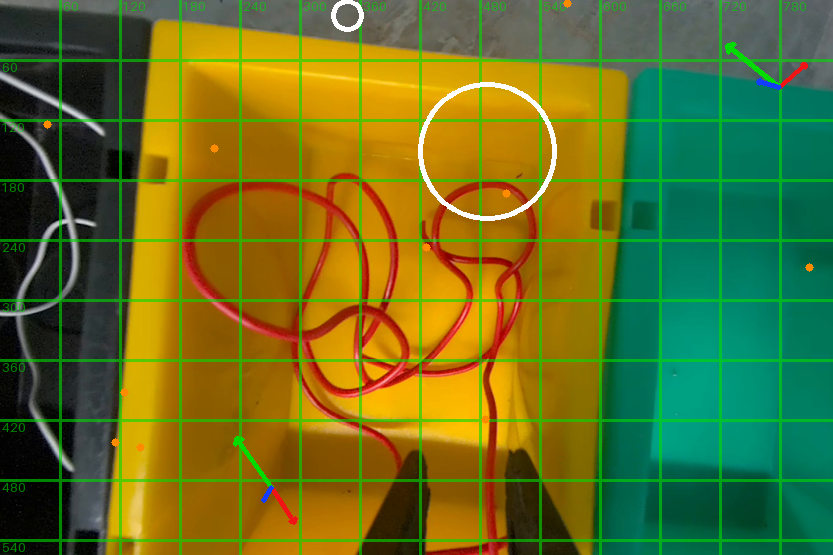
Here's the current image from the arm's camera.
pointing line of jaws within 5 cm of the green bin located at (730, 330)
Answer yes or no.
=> No.
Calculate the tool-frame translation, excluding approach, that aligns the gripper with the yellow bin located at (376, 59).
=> Aligning the claw with the yellow bin located at (376, 59) in the gripper's frame takes 2.0 cm left and 8.5 cm up.
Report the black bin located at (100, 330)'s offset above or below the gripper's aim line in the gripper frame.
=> To bring the jaws onto the black bin located at (100, 330) vertically in the wrist view, the gripper should travel 2.9 cm up.
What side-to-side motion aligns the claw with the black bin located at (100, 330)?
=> The side-to-side move that centers the gripper on the black bin located at (100, 330) is 8.8 cm left.
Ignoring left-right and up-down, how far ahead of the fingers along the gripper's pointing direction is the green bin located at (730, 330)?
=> Measured along the approach axis, the fingertips are short of the green bin located at (730, 330) by 7.6 cm.
